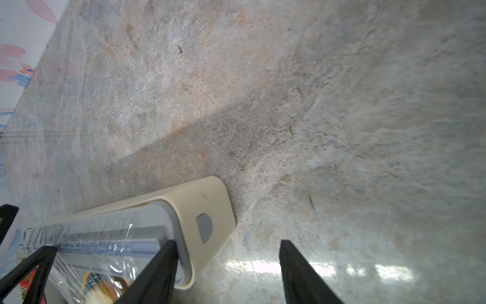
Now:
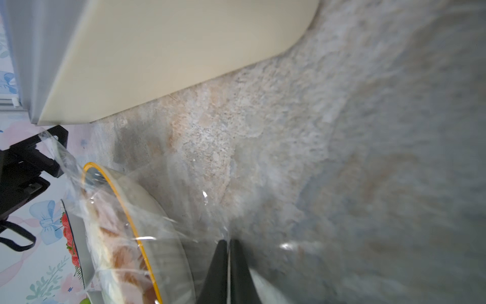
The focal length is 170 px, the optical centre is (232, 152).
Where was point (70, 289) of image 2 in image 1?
out of view
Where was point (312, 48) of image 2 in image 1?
[244, 179]
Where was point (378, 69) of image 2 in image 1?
[265, 193]
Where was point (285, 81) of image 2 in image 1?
[234, 188]
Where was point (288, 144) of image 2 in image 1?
[237, 215]
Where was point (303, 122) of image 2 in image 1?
[242, 206]
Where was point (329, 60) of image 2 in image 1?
[250, 185]
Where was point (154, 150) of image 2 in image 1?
hidden
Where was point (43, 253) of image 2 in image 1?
out of view
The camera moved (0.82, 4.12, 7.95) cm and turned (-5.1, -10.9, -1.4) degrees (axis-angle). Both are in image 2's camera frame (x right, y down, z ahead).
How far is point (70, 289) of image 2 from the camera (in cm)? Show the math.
Same point in image 1: out of view, so can't triangulate
Estimated depth ≈ 60.8 cm
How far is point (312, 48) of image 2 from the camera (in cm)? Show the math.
Same point in image 1: (244, 179)
Lens distortion: small, but non-square pixels can throw off triangulation
Estimated depth ≈ 5.7 cm
